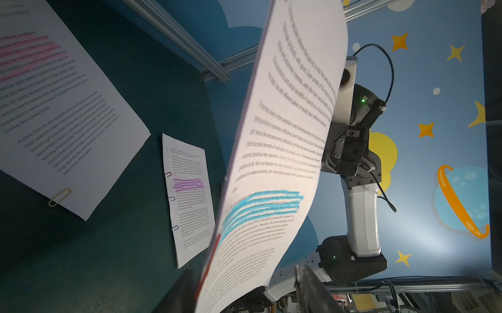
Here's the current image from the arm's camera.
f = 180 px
The distance from the fingertips to the blurred red paperclip near [214, 252] is 0.028 m.
